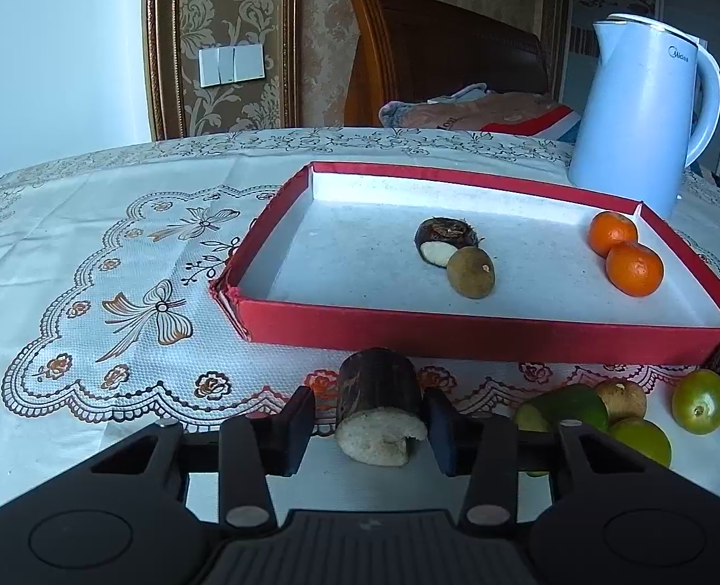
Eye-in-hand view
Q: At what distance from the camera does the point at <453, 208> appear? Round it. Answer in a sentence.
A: From the viewpoint of this photo, the point at <453, 208> is 34 centimetres away.
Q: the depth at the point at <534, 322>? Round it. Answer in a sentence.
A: By my estimate, the point at <534, 322> is 18 centimetres from the camera.
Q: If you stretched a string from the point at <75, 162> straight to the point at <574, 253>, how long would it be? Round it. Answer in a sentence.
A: The actual distance between the point at <75, 162> and the point at <574, 253> is close to 67 centimetres.
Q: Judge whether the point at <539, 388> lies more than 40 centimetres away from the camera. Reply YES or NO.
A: NO
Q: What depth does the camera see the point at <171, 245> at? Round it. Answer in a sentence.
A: In camera coordinates, the point at <171, 245> has a depth of 29 centimetres.
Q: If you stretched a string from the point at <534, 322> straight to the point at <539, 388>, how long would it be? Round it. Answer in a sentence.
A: The estimated distance from the point at <539, 388> to the point at <534, 322> is 4 centimetres.
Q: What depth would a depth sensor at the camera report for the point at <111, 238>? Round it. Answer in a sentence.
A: In camera coordinates, the point at <111, 238> has a depth of 30 centimetres.
